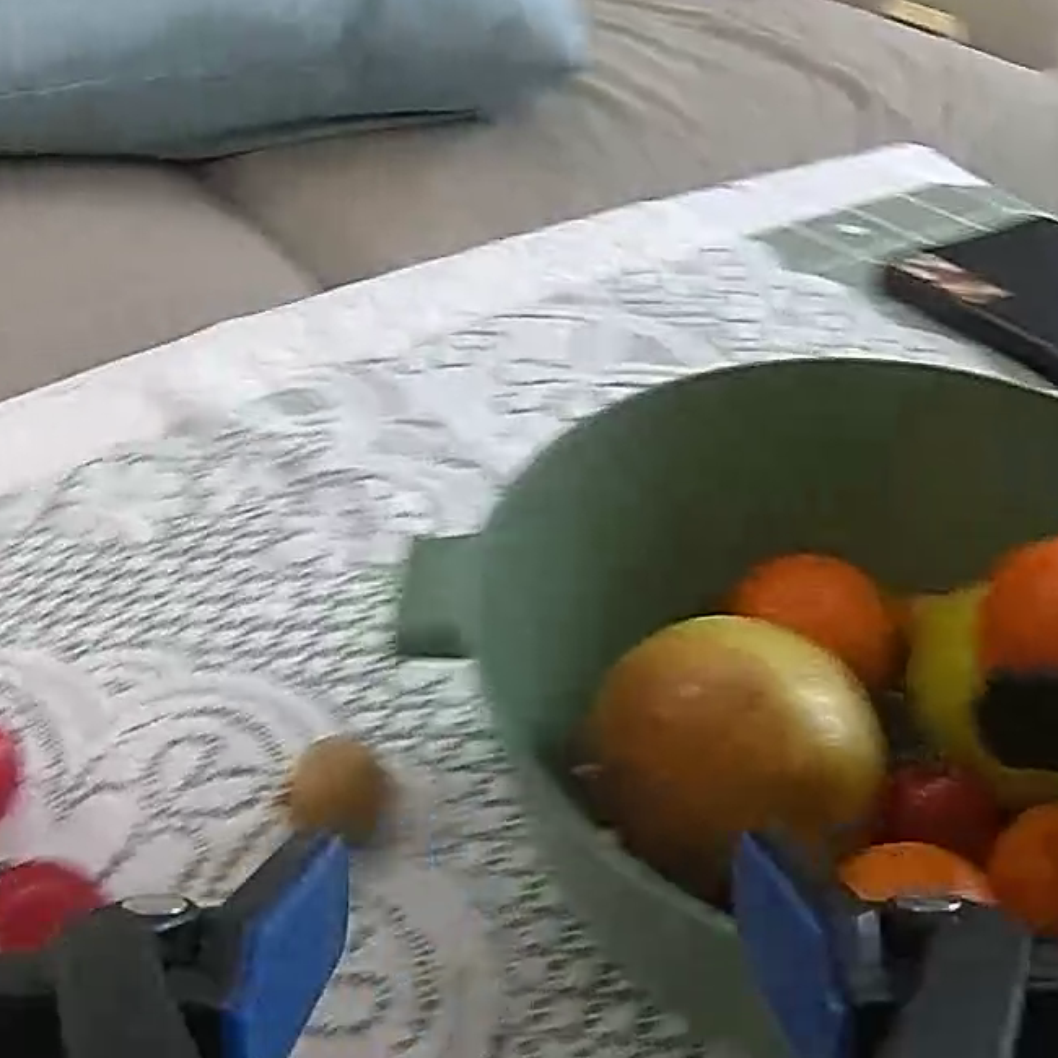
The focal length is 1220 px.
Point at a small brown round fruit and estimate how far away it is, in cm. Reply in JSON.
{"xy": [337, 783], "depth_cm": 28.2}
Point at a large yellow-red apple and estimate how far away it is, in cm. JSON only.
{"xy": [734, 738], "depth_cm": 24.9}
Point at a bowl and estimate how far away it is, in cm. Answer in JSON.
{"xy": [778, 451], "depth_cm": 32.0}
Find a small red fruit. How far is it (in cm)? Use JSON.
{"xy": [941, 804], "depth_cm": 25.6}
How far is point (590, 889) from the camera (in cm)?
20.4
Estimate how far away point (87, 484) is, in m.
0.425
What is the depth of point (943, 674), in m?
0.275
